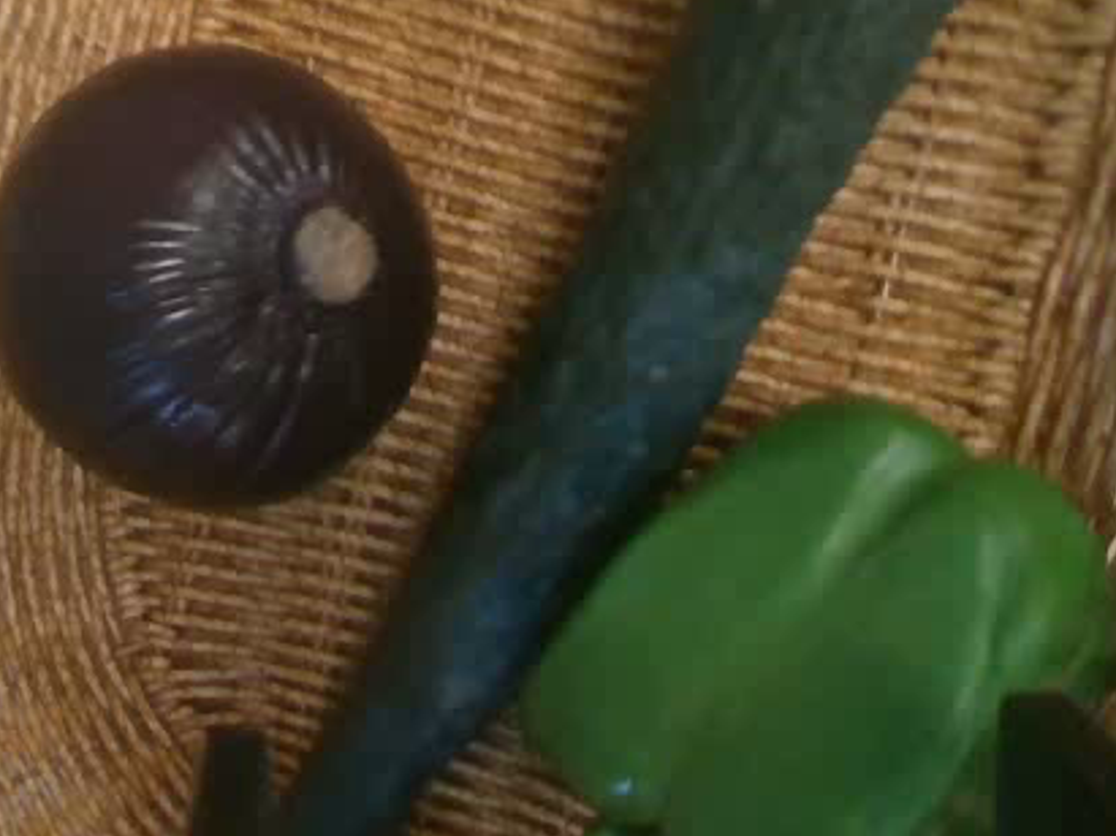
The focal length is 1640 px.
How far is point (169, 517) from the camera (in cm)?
33.9
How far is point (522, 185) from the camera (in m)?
0.312
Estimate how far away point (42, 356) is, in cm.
27.9
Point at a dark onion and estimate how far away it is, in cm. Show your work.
Position in the image: (207, 272)
Endpoints: (45, 114), (369, 439)
Span in pixels = sqrt((369 - 45)^2 + (439 - 114)^2) = 459 px
Actual span: about 8.0 cm
Depth = focal length * actual span / span in pixels = 1640 * 8.0 / 459 = 28.6 cm
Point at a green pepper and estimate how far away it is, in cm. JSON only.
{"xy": [824, 671], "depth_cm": 24.4}
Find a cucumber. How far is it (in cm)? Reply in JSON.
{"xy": [677, 299], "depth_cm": 26.9}
